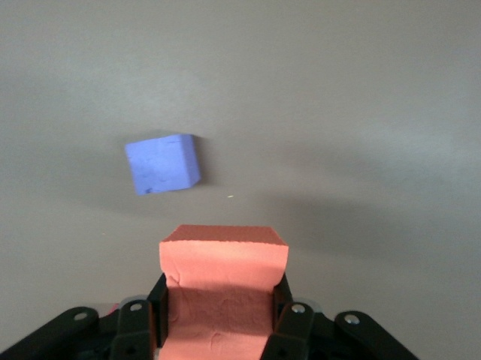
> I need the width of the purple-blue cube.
76 millimeters.
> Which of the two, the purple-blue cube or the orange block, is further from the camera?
The purple-blue cube.
